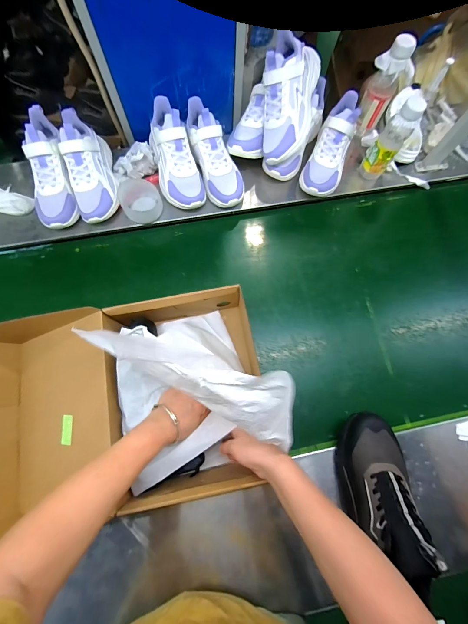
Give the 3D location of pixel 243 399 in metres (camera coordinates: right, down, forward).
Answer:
(0.011, 0.098, 0.306)

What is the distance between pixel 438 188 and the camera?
717mm

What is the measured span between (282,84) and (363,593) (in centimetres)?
78.9

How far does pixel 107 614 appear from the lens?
1.525ft

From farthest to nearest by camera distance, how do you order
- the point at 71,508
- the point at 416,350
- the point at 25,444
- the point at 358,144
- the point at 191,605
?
the point at 358,144 → the point at 416,350 → the point at 25,444 → the point at 191,605 → the point at 71,508

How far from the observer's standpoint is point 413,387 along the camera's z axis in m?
0.59

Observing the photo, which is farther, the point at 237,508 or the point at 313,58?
the point at 313,58

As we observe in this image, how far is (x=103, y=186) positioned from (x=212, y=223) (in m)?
0.25

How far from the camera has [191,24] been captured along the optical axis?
0.51m

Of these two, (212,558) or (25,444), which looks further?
(25,444)

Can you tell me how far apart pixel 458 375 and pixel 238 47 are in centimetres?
82.0

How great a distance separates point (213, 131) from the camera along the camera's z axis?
1.942 feet

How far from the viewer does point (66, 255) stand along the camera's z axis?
65.2cm

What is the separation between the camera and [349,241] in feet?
2.21

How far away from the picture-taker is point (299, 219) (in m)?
0.69

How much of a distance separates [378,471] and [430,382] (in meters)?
0.26

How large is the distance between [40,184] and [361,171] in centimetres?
75.4

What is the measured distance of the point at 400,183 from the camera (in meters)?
0.70

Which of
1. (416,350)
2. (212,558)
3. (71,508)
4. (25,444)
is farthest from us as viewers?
(416,350)

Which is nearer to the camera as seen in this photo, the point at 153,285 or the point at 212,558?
the point at 212,558

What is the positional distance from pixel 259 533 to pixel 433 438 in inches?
14.89

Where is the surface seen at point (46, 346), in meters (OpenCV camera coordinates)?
(-0.386, 0.072, 0.563)

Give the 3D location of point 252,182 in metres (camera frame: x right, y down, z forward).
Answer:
(0.047, -0.329, 0.696)
